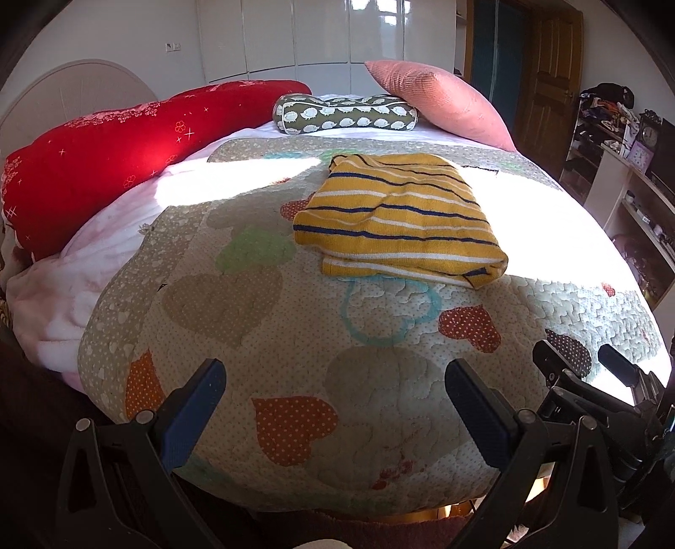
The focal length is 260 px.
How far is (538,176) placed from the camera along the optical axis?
0.456 m

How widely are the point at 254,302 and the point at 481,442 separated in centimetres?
21.2

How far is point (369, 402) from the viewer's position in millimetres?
169

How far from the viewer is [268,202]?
367 mm

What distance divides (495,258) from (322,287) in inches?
6.59

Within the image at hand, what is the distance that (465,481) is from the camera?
0.126 meters

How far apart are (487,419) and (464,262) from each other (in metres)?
0.169

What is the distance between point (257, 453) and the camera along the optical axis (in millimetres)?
149

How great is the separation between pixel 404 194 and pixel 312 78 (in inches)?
81.70

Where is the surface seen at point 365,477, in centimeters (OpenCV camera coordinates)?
(2.0, 13.0, 13.8)

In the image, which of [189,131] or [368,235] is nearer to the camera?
[368,235]

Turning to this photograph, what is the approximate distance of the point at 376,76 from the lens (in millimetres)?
633

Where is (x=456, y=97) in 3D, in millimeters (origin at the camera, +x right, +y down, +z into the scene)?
(291, -450, 456)

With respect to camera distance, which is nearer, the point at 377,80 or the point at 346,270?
the point at 346,270

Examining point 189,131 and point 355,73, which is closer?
point 189,131

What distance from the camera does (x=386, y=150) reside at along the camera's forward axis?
485 mm

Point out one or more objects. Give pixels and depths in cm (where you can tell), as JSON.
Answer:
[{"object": "wooden door", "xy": [544, 71]}, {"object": "green patterned bolster", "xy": [346, 115], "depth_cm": 59.6}, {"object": "pink pillow", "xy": [443, 101], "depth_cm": 47.2}, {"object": "red duvet", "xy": [126, 143]}, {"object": "heart-patterned quilt", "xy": [262, 338], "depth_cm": 20.3}]

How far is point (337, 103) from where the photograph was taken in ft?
2.035
